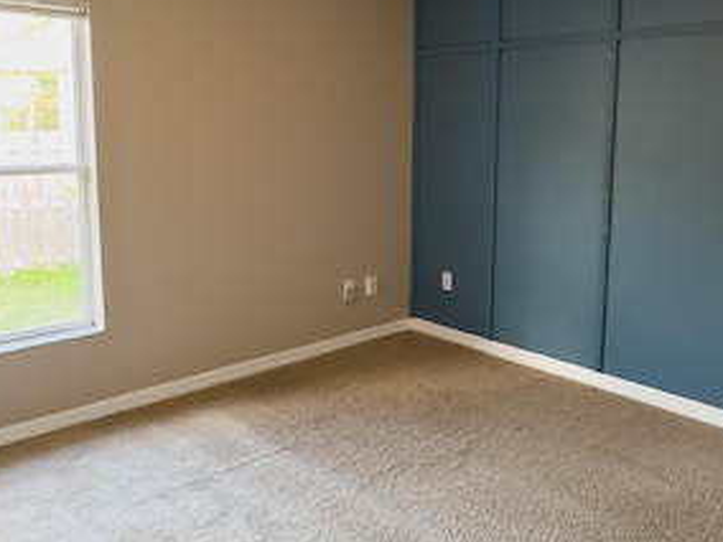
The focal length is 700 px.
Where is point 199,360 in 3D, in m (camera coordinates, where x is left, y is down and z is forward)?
(0.89, 0.47, 3.96)

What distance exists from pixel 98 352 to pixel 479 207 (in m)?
2.39

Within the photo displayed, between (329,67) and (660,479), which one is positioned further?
(329,67)

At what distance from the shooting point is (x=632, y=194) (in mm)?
3670

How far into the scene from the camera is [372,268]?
15.6 ft

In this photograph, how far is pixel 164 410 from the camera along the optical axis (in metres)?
3.69

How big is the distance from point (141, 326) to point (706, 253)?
2885 mm

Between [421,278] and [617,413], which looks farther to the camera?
[421,278]

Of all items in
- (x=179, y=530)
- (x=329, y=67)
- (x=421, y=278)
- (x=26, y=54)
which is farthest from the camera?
(x=421, y=278)

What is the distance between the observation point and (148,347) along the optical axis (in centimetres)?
374

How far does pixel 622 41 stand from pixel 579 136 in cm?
56

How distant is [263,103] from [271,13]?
1.65 ft

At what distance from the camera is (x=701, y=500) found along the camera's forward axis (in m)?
2.85

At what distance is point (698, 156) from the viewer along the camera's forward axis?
339 centimetres

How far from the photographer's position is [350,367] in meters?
4.29

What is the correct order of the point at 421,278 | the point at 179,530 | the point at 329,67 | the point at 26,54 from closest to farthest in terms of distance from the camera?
the point at 179,530
the point at 26,54
the point at 329,67
the point at 421,278

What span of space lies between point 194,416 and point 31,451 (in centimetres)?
74

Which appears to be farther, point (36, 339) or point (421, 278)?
point (421, 278)

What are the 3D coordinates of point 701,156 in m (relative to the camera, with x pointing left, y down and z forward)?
(-1.69, -0.58, 3.38)

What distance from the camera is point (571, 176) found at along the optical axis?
12.9 ft

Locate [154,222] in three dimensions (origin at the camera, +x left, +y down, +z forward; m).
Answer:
(1.07, -0.27, 3.63)

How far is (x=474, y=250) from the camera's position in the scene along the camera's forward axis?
4535mm

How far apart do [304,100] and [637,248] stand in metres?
2.07
